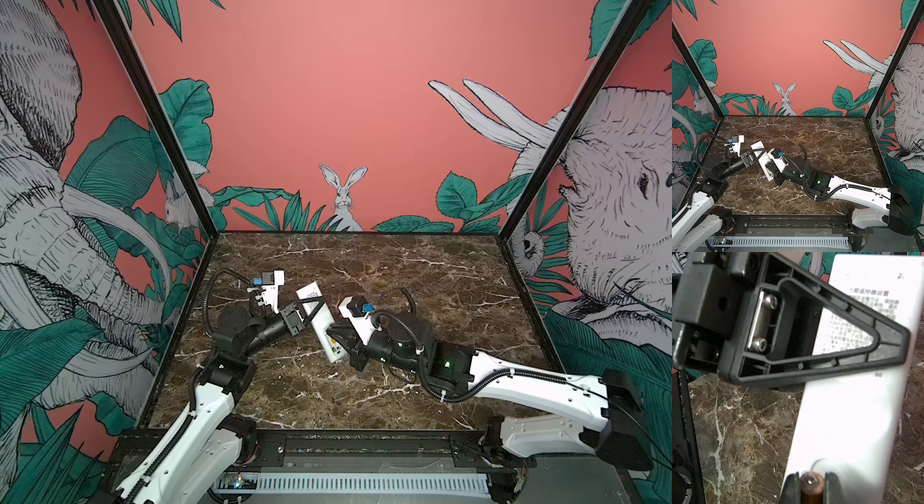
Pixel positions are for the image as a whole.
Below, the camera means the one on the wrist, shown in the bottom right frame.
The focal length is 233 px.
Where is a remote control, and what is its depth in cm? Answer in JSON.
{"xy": [857, 418], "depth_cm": 10.9}
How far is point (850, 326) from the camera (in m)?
0.12
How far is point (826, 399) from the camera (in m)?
0.12
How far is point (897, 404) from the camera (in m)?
0.10
